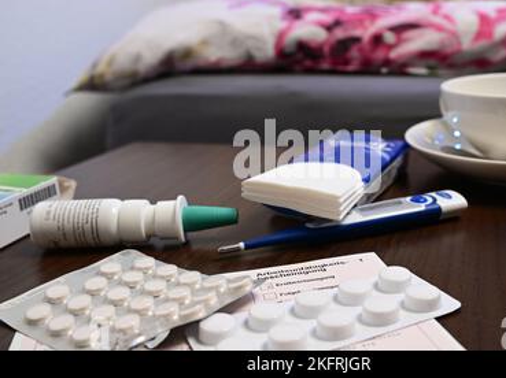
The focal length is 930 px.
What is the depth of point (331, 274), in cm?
36.1
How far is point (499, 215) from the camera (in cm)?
41.9
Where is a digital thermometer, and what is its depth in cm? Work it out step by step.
Position in the image: (366, 221)
Edge pixels: (218, 251), (465, 202)
Size in the image = sqrt((465 - 218)^2 + (251 - 202)^2) = 252 px
Physical size ≈ 10.8 cm
Distance = focal length * physical size / size in the image = 930 * 10.8 / 252 = 39.9 cm
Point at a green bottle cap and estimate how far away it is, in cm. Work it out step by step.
Position in the image: (207, 218)
Edge pixels: (183, 219), (236, 215)
Size in the image = sqrt((236 - 183)^2 + (219 - 215)^2) = 53 px
Physical size ≈ 2.3 cm
Distance = focal length * physical size / size in the image = 930 * 2.3 / 53 = 40.4 cm
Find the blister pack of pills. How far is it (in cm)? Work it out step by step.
Position in the image: (327, 317)
Edge pixels: (189, 341), (455, 300)
Size in the image = sqrt((455 - 189)^2 + (341 - 300)^2) = 269 px
Physical size ≈ 9.3 cm
Distance = focal length * physical size / size in the image = 930 * 9.3 / 269 = 32.2 cm
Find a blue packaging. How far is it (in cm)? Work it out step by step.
Position in the image: (358, 160)
Edge pixels: (266, 206), (407, 148)
Size in the image = sqrt((407 - 266)^2 + (206 - 148)^2) = 152 px
Physical size ≈ 7.4 cm
Distance = focal length * physical size / size in the image = 930 * 7.4 / 152 = 45.3 cm
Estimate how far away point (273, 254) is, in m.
0.382
